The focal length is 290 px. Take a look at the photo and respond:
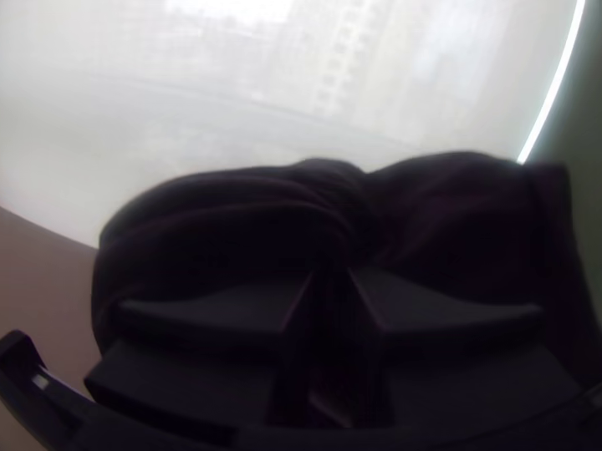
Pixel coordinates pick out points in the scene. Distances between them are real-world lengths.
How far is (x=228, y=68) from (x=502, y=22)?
0.470m

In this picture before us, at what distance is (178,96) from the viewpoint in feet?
1.412

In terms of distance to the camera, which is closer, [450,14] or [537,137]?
[450,14]

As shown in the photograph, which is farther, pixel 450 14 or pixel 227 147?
pixel 227 147

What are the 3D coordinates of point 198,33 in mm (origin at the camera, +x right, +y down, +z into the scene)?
(-174, -297, 363)

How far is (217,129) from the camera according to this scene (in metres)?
0.462

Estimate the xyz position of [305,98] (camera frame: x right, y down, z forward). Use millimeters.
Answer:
(4, -196, 413)

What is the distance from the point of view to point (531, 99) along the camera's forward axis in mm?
374

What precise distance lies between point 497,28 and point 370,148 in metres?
0.316

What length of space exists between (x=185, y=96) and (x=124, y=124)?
0.502 ft

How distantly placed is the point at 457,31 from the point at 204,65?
41.2cm

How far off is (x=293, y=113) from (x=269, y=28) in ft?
0.465

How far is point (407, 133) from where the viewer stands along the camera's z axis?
0.434 metres

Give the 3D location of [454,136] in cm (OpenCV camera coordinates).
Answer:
(26.7, -15.2, 43.2)

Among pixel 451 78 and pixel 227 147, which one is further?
pixel 227 147

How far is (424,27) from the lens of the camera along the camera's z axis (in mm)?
324

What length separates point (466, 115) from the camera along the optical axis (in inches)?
16.01

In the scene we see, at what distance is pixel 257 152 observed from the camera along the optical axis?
48.2 centimetres

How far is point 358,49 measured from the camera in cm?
35.7

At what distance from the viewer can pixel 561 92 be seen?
0.337 meters

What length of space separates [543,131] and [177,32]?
70.8 cm
